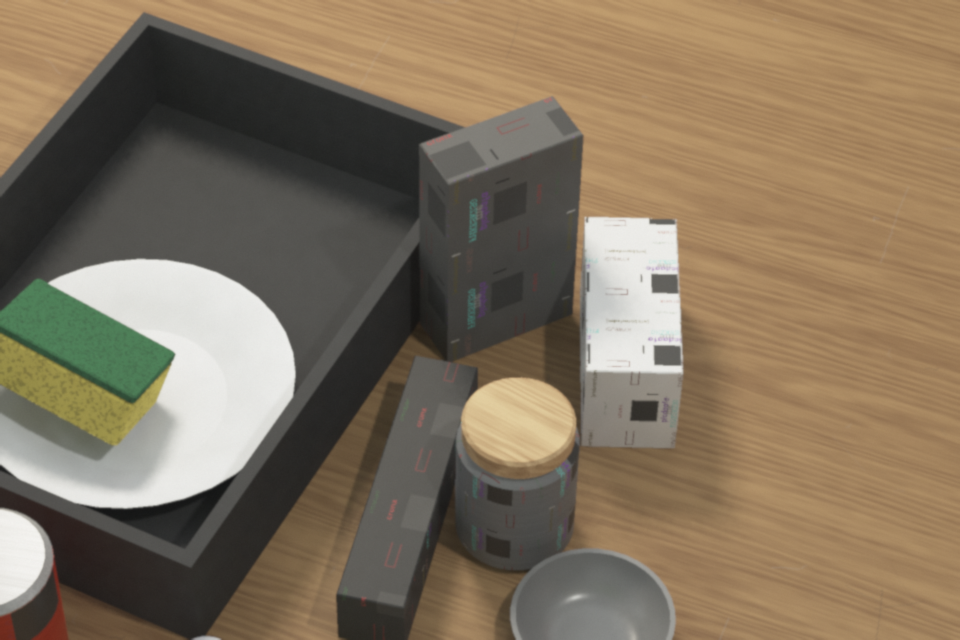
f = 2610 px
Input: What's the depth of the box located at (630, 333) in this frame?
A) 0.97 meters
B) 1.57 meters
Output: B
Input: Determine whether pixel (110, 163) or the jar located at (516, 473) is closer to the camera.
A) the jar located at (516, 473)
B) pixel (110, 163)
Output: A
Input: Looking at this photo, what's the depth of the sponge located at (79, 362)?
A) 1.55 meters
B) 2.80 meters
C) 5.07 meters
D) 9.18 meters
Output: A
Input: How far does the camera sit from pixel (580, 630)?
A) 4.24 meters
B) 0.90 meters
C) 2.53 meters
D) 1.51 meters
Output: D
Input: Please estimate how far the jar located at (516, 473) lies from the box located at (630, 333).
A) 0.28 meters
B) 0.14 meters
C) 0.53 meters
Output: B
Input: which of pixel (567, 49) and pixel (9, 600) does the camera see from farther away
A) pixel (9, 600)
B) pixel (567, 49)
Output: B
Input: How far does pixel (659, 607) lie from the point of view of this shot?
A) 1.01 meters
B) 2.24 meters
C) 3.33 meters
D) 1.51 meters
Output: D
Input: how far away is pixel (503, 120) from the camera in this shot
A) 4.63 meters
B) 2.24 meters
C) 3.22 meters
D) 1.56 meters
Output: D
